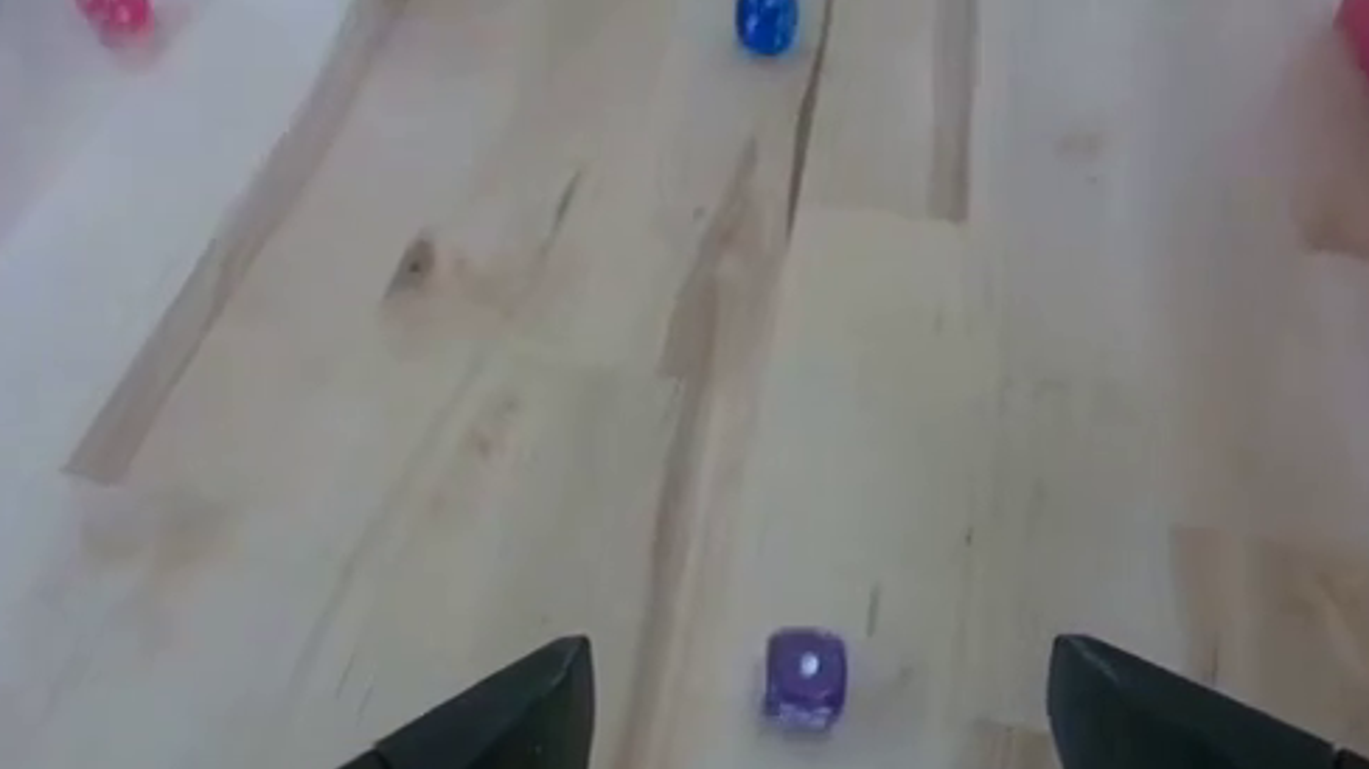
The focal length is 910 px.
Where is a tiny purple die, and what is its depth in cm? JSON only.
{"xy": [800, 680], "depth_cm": 15.2}
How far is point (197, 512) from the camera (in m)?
0.171
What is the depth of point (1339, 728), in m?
0.165
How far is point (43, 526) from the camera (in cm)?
16.7
